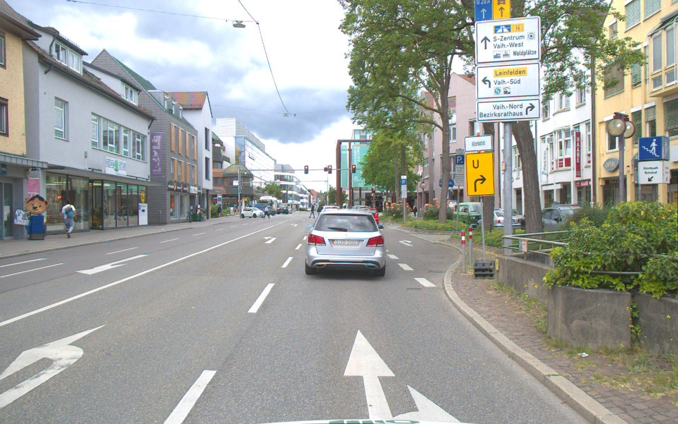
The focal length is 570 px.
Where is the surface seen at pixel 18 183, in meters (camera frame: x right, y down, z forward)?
(-14.45, -1.05, 25.30)

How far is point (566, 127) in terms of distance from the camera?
42.3m

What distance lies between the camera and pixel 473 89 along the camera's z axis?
13781 millimetres

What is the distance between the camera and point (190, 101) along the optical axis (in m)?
63.1

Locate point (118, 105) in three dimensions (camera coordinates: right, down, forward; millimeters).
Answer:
(-14696, -6369, 37055)

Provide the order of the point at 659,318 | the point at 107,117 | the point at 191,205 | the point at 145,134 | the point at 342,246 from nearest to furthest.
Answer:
the point at 659,318
the point at 342,246
the point at 107,117
the point at 145,134
the point at 191,205

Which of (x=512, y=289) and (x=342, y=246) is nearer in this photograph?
(x=512, y=289)

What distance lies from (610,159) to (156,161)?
105ft

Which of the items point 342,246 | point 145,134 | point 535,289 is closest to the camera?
point 535,289

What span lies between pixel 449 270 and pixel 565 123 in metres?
31.9

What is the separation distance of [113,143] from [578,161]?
1242 inches

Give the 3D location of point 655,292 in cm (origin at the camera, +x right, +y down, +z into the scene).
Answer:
(303, 78, 556)

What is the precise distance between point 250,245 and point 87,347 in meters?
15.9

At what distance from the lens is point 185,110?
61.8m

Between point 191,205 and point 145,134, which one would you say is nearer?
point 145,134

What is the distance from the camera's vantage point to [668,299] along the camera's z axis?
17.7 ft

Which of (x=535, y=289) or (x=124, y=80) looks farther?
(x=124, y=80)

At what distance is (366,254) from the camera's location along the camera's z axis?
1199 cm

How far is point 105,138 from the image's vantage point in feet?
114

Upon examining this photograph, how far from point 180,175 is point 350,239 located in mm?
43421

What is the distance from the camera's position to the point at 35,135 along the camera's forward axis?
26837 mm

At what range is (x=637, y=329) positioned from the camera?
5738 mm

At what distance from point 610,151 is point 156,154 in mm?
32015
